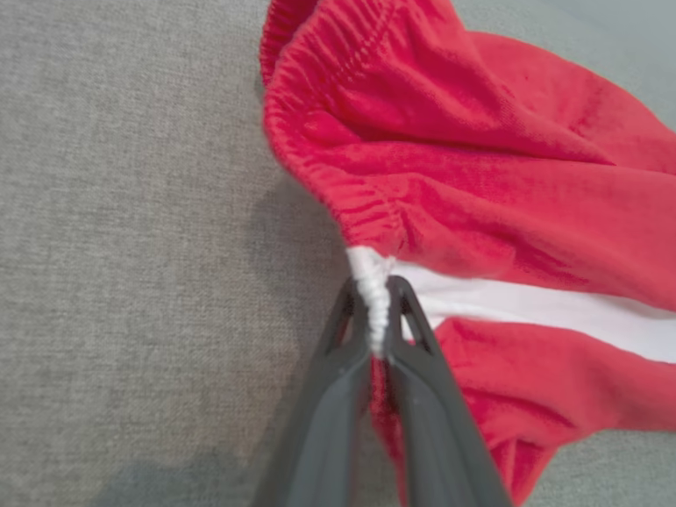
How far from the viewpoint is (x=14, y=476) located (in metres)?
0.102

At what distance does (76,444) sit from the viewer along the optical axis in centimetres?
10.8

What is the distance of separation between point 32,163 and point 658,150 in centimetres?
24.7

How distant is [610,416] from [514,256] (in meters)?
0.074

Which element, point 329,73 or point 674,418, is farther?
point 674,418

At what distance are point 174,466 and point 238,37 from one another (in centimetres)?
15.8

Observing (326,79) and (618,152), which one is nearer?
(326,79)

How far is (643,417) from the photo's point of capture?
161 millimetres

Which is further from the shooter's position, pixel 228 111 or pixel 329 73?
pixel 228 111

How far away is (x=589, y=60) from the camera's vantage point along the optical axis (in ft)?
1.059

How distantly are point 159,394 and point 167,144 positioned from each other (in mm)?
80

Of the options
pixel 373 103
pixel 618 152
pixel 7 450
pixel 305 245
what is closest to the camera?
pixel 7 450

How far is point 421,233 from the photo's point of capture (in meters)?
0.130

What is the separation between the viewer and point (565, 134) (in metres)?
0.147

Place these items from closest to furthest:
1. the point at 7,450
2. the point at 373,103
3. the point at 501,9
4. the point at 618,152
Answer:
the point at 7,450
the point at 373,103
the point at 618,152
the point at 501,9

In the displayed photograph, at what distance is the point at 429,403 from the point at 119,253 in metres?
0.100

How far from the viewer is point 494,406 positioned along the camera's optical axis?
0.127m

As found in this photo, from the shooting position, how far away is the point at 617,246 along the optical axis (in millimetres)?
158

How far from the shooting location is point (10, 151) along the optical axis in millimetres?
131

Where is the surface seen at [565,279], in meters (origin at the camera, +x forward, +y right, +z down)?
(0.155, 0.087, 0.010)

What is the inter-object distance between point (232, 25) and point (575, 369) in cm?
19.0

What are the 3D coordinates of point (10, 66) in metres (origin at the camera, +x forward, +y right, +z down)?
(0.143, -0.102, -0.059)

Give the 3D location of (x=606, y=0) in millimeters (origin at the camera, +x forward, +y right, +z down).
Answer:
(613, 413, -393)
